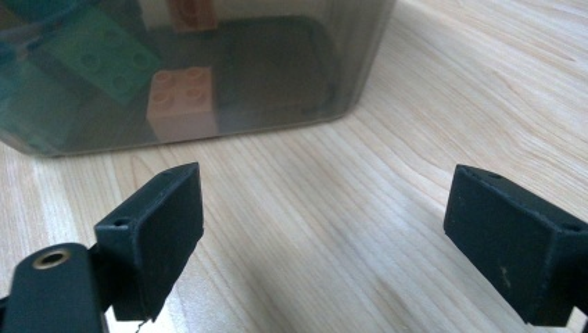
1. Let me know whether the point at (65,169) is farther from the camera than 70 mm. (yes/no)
yes
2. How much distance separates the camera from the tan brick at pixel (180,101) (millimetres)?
I'd estimate 141 mm.
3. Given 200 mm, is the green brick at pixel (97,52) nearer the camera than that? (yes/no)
yes
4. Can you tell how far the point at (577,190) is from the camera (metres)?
The point at (577,190) sits about 0.150 m away.
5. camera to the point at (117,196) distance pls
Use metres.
Looks like 0.142 m.
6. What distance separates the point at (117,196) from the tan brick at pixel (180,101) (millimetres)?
Close to 54 mm.
